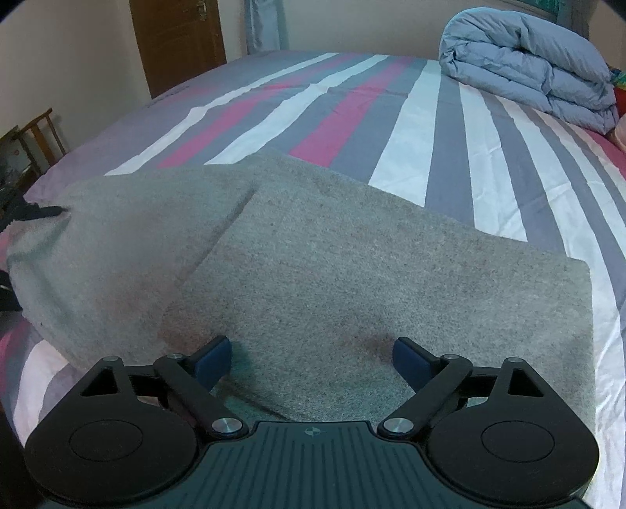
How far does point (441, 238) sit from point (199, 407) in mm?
187

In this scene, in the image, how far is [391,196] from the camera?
0.735 feet

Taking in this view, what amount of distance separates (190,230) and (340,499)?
21.4cm

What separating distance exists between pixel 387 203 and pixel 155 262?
0.183m

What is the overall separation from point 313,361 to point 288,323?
0.085 feet

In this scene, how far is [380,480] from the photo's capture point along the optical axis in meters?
0.041

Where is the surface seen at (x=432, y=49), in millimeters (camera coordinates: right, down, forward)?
(644, -1146, 1094)

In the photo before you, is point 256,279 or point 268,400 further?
point 256,279

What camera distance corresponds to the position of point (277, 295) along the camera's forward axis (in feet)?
0.552

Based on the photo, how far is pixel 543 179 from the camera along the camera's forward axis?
250 millimetres

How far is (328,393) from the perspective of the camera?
0.437 feet

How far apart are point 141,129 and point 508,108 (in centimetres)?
76.4

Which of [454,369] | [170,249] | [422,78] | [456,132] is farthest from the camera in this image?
[422,78]

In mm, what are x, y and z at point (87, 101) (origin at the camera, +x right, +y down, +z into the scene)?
(-1657, -1264, 1424)

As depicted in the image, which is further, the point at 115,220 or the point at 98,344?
the point at 115,220

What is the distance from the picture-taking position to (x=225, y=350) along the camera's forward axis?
12.0cm

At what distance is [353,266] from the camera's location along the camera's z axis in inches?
6.97

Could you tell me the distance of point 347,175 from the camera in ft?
0.849

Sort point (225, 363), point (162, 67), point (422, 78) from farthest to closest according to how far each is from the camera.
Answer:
point (162, 67), point (422, 78), point (225, 363)

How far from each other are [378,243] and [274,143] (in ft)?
0.694

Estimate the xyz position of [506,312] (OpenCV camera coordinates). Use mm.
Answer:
(126, 27, 154)

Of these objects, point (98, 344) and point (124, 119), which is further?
point (124, 119)

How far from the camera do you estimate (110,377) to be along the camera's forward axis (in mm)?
72
